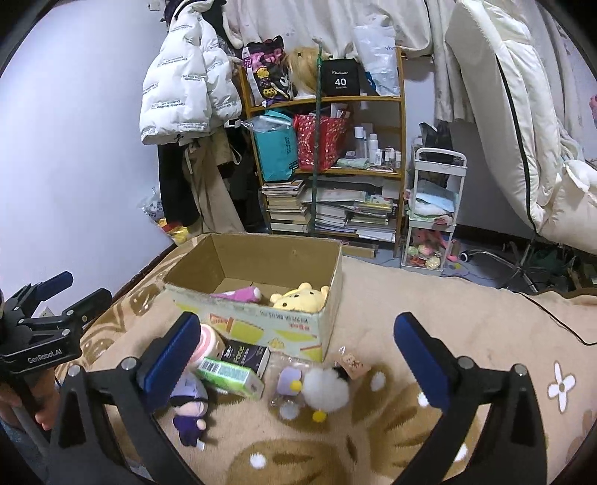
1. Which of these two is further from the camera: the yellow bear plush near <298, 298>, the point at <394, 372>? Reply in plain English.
The farther one is the yellow bear plush near <298, 298>.
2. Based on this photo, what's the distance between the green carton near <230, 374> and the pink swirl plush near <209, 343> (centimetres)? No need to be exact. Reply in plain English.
That's roughly 6 cm.
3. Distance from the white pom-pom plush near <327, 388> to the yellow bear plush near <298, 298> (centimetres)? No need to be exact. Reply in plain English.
roughly 14 cm
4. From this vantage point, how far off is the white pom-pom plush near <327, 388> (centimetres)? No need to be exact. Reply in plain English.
The camera is 24 cm from the white pom-pom plush near <327, 388>.
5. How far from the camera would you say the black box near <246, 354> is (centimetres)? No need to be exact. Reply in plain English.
Roughly 30 cm.
